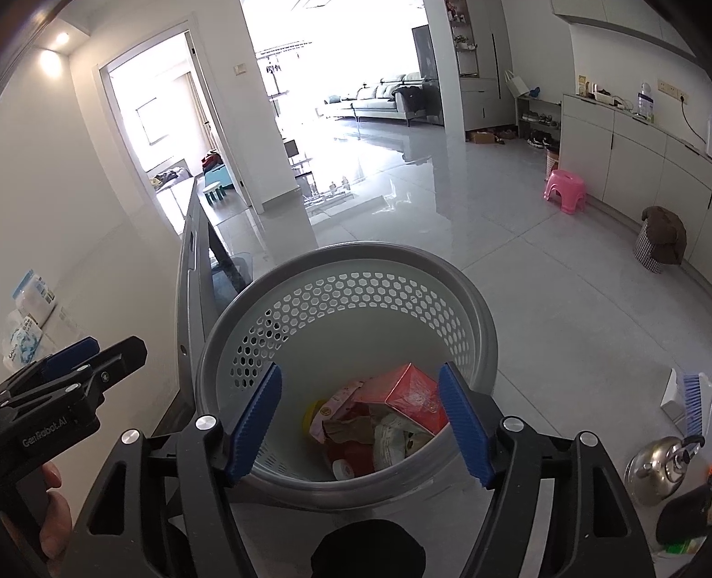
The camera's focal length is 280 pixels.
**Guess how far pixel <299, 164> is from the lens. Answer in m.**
Roughly 3.116 metres.

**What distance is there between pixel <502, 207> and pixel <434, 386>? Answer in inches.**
My estimate is 73.8 inches.

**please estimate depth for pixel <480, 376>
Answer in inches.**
It's about 6.4 inches away.

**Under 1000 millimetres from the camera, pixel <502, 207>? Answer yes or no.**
No.

